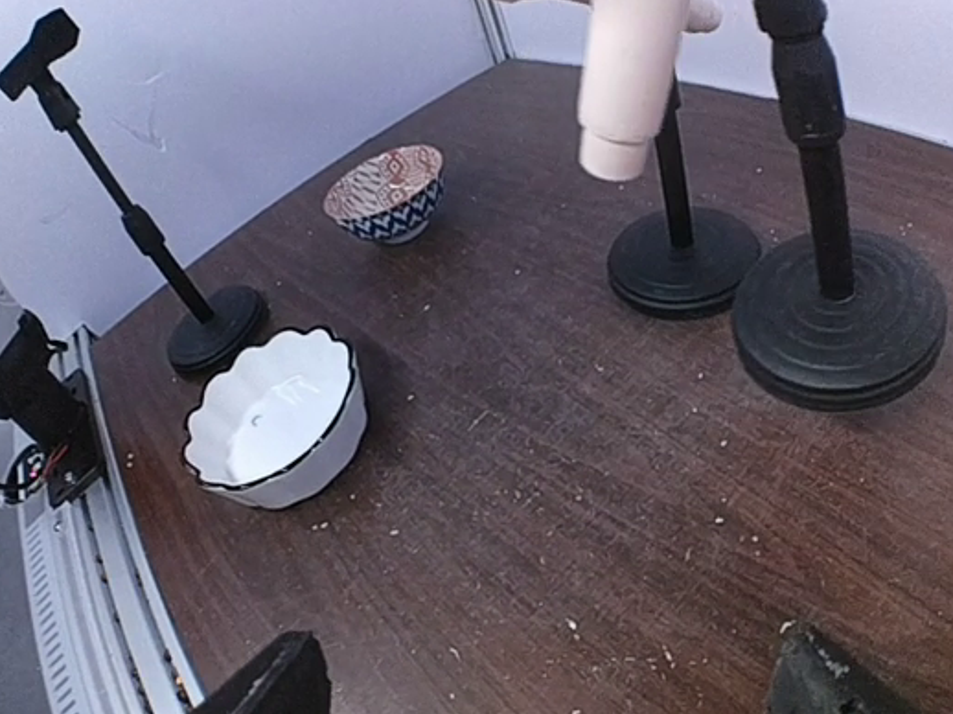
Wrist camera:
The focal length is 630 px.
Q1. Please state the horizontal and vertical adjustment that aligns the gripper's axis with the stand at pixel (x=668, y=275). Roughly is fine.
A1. Right: 9 cm, down: 4 cm

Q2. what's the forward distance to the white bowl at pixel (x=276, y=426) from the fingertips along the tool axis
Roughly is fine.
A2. Roughly 29 cm

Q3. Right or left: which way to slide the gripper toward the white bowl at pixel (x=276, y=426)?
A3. Left

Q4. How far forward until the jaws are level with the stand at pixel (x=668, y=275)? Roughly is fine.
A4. Roughly 33 cm

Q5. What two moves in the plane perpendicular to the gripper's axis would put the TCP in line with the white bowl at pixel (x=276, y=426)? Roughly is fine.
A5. Left: 19 cm, down: 14 cm

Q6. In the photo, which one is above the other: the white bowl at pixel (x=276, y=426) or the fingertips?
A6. The white bowl at pixel (x=276, y=426)

